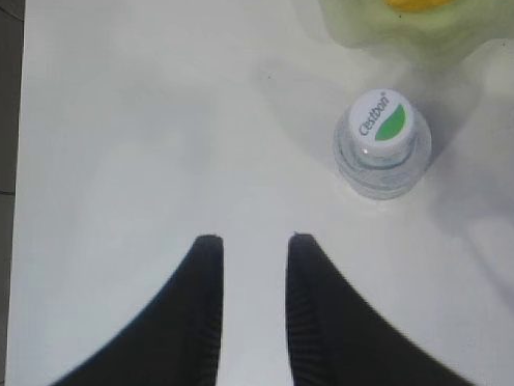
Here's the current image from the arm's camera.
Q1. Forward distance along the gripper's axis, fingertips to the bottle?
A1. 13.4 centimeters

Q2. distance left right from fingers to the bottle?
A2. Right: 6.5 centimeters

